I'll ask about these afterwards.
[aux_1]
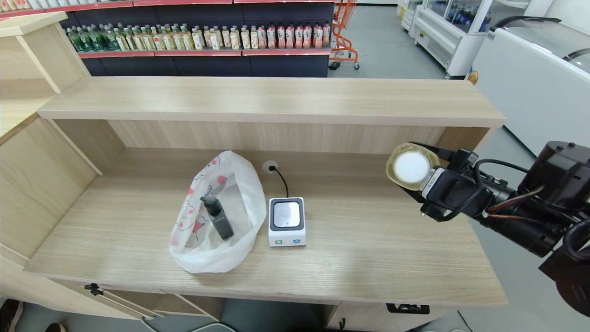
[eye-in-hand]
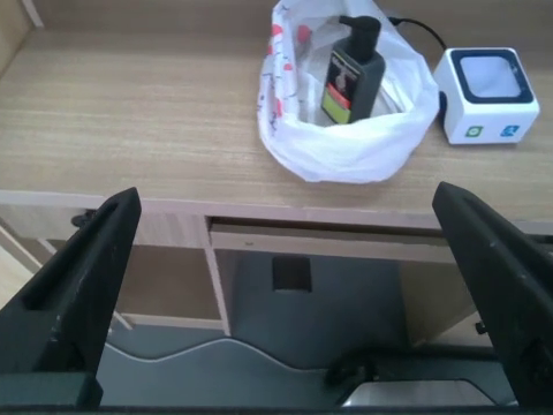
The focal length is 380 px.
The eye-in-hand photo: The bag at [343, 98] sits 46 cm from the camera.
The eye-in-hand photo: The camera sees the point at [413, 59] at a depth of 52 cm.
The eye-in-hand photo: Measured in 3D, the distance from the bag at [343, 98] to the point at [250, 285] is 77 cm.
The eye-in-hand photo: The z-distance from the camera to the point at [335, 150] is 38 cm.
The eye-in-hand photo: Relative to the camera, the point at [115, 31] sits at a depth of 59 cm.
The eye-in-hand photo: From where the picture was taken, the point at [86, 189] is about 42 cm away.
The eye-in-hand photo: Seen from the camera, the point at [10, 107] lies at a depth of 48 cm.
